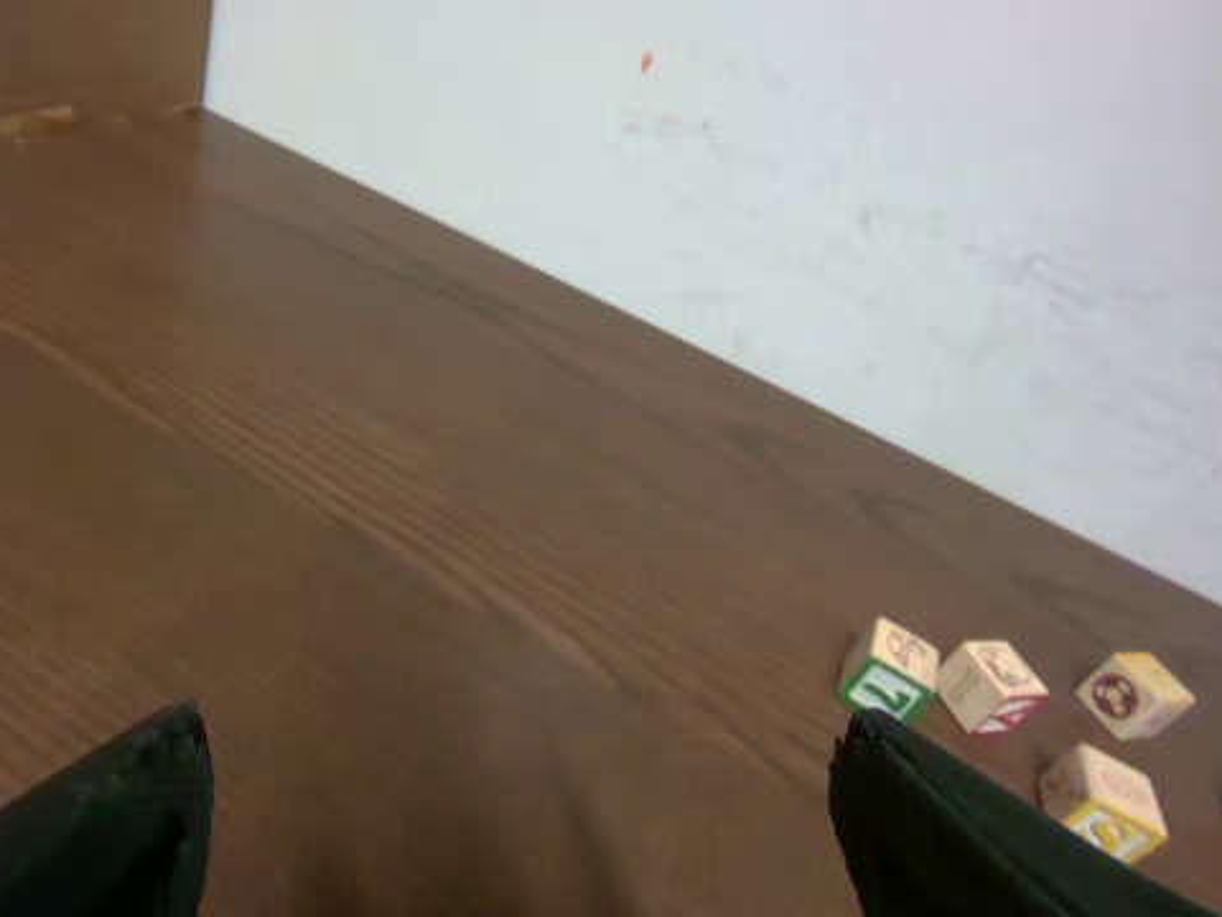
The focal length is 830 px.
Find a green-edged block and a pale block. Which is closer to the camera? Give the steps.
Green-edged block: at (879, 689), depth ≈ 35.4 cm
Pale block: at (1134, 691), depth ≈ 39.7 cm
Depths: 35.4 < 39.7
Closer: green-edged block
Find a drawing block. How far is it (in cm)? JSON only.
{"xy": [1098, 798], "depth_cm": 32.1}
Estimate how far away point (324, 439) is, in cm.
39.9
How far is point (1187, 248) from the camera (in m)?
0.47
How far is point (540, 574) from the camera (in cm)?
37.0
